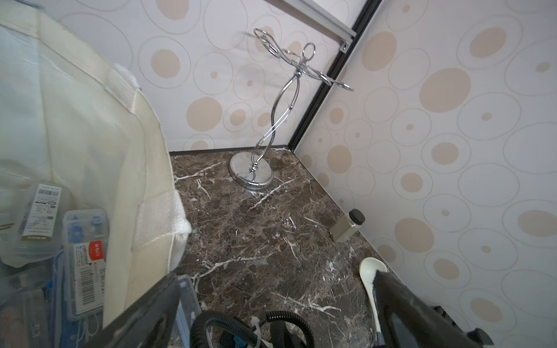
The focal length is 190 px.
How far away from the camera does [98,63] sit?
0.656ft

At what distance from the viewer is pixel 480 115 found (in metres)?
0.477

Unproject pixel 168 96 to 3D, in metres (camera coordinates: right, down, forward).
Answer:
(-0.260, -0.175, 0.471)

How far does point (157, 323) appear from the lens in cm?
7.9

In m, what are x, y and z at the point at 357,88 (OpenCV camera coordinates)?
(0.285, -0.278, 0.680)

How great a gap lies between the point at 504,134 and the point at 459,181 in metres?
0.132

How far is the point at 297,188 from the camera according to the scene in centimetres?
67.5

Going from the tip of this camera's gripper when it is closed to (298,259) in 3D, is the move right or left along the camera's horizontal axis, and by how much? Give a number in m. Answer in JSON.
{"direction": "right", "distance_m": 0.056}

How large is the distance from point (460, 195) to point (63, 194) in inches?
33.71

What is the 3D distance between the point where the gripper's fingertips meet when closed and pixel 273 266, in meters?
0.373

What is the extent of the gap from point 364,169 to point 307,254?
0.370 meters

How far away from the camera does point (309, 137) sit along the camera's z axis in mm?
850

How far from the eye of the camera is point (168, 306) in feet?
0.278

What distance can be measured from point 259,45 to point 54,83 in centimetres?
41.4

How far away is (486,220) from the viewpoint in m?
0.493

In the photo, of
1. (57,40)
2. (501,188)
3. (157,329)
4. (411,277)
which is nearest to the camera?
(157,329)

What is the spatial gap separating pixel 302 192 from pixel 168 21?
0.539m

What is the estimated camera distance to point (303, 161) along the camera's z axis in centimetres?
88.9

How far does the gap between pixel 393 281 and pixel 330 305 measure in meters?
0.426

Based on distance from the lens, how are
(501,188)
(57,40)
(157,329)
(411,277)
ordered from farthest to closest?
(411,277)
(501,188)
(57,40)
(157,329)

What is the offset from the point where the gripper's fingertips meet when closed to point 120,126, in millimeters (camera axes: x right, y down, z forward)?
(-181, -101, 131)

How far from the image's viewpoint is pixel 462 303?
548 millimetres

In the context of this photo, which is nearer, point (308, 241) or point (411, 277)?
point (308, 241)

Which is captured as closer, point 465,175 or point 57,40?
point 57,40

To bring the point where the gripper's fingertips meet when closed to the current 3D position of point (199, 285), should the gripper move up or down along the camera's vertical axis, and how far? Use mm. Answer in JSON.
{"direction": "down", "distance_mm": 138}

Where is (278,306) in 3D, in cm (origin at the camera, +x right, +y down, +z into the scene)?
(0.4, 24.6, 38.5)

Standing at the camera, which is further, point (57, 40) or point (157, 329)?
point (57, 40)
